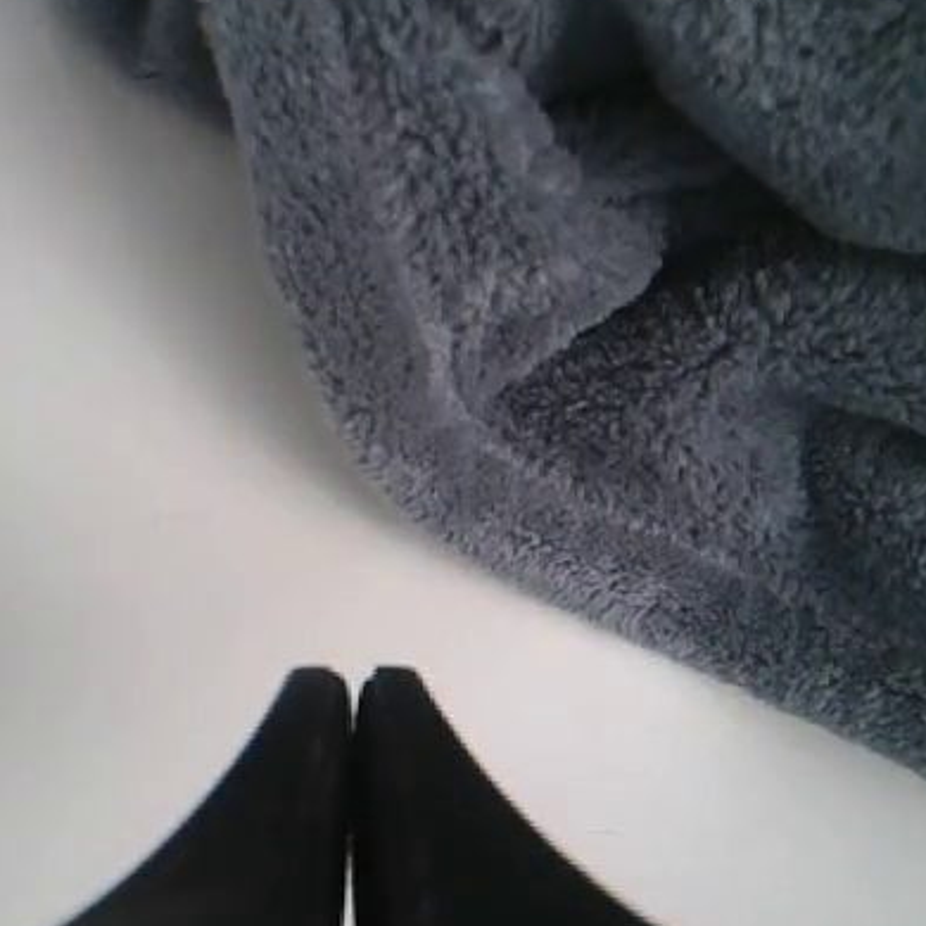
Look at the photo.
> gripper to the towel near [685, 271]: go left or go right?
right
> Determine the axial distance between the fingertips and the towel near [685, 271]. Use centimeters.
7.5
